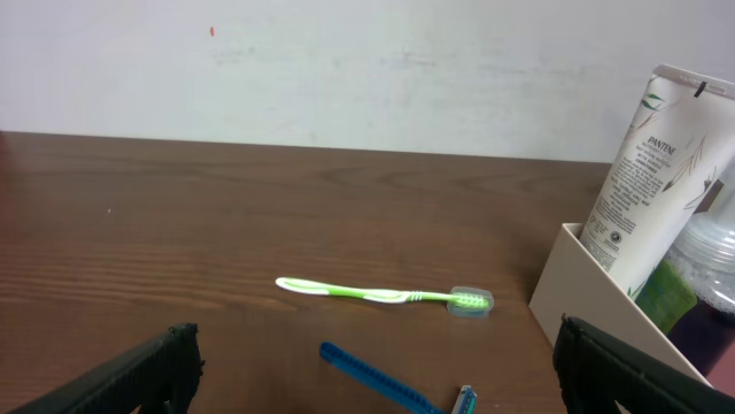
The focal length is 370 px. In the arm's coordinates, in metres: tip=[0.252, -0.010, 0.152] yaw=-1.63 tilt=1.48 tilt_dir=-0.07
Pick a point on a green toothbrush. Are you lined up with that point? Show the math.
Green toothbrush: pixel (471, 303)
Going straight down, the gripper lands: below the picture
Gap right in the picture ≈ 0.099 m
Gap up in the picture ≈ 0.164 m
Picture right, in the arm's axes = (cos(yaw), sin(yaw)) = (cos(-1.63), sin(-1.63)) = (-0.059, -0.998)
Picture up, in the arm's axes = (-sin(yaw), cos(yaw)) = (0.998, -0.059)
Move = gap right × picture right + gap up × picture up = 0.099 × (-0.059, -0.998) + 0.164 × (0.998, -0.059) = (0.158, -0.108) m
Goal = tip + move = (0.252, -0.010) + (0.158, -0.108) = (0.410, -0.118) m
Length of the move = √(0.158² + (-0.108)²) = 0.191 m
Lined up (within 0.02 m)? 0.191 ≥ 0.02, so no
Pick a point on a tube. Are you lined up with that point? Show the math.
Tube: pixel (678, 150)
Going straight down, the gripper lands: below the picture
Gap right in the picture ≈ 0.178 m
Gap up in the picture ≈ 0.137 m
Picture right, in the arm's axes = (cos(yaw), sin(yaw)) = (cos(-1.63), sin(-1.63)) = (-0.059, -0.998)
Picture up, in the arm's axes = (-sin(yaw), cos(yaw)) = (0.998, -0.059)
Move = gap right × picture right + gap up × picture up = 0.178 × (-0.059, -0.998) + 0.137 × (0.998, -0.059) = (0.126, -0.186) m
Goal = tip + move = (0.252, -0.010) + (0.126, -0.186) = (0.378, -0.196) m
Length of the move = √(0.126² + (-0.186)²) = 0.225 m
Lined up (within 0.02 m)? 0.225 ≥ 0.02, so no
